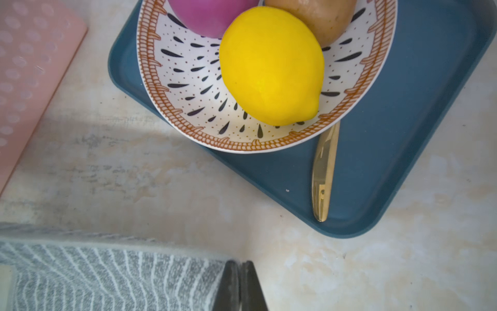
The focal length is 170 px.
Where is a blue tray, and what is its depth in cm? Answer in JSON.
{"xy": [390, 135], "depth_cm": 15.1}
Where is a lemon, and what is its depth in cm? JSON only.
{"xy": [271, 68], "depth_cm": 10.8}
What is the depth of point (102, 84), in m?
0.208
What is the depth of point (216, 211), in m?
0.172
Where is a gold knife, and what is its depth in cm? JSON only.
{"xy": [324, 172], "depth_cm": 15.2}
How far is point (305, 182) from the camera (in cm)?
15.8
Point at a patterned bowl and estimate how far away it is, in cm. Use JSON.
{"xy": [188, 93], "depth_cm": 16.5}
